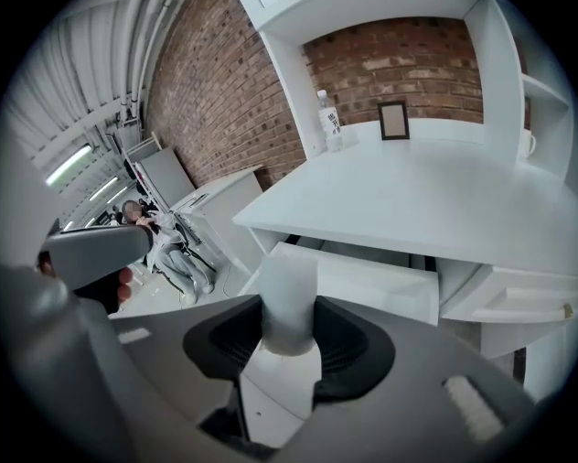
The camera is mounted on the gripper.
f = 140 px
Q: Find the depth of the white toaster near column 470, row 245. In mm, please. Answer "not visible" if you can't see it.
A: not visible
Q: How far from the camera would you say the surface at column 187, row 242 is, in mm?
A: 1226 millimeters
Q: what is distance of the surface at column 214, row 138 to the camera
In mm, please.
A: 1021 millimeters
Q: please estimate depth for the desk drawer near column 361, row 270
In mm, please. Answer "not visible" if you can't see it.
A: 229 millimeters
